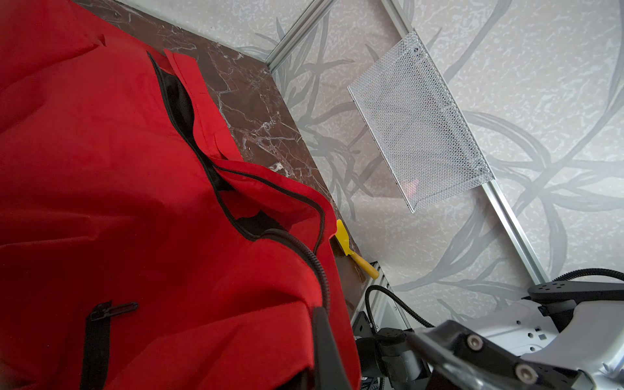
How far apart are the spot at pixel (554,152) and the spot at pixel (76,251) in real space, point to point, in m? around 0.815 m
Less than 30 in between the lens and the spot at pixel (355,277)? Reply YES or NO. YES
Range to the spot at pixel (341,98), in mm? around 687 mm
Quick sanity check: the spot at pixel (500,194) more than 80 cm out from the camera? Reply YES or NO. NO
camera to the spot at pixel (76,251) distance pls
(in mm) around 198 mm
